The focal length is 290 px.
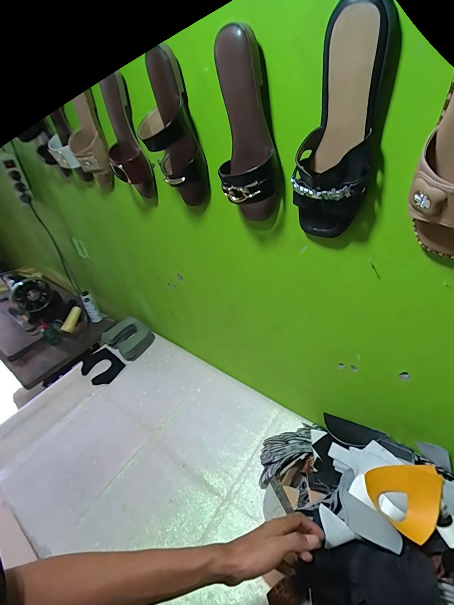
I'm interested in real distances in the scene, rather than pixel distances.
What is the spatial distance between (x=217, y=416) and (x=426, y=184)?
74.7 cm

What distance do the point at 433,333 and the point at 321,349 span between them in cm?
20.7

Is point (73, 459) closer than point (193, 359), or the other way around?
point (73, 459)

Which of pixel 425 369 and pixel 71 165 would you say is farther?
pixel 71 165

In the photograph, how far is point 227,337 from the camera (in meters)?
0.902

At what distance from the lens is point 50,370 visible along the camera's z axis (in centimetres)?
104.4

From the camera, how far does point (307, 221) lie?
16.99 inches

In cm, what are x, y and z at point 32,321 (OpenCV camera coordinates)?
(-78.3, 7.8, 117.2)

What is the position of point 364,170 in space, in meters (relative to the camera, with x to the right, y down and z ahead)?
(0.164, -0.157, 0.346)

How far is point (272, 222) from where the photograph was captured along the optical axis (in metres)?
0.493

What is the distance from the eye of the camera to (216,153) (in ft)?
1.588

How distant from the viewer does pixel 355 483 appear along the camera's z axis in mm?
533

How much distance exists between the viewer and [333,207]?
0.386m

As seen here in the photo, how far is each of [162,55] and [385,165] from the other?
0.331 m

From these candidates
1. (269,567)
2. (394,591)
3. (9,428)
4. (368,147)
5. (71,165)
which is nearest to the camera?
(368,147)

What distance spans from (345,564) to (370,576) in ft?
0.123

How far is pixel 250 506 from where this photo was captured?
0.651 m

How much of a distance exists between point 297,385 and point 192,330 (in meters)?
0.381

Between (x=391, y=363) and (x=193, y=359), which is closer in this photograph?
(x=391, y=363)

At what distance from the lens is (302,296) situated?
21.64 inches

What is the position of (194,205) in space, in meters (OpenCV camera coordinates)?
(-0.065, -0.194, 0.580)

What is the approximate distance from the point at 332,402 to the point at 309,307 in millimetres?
285

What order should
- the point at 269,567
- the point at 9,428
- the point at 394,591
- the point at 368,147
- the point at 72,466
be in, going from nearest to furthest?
the point at 368,147, the point at 269,567, the point at 394,591, the point at 72,466, the point at 9,428
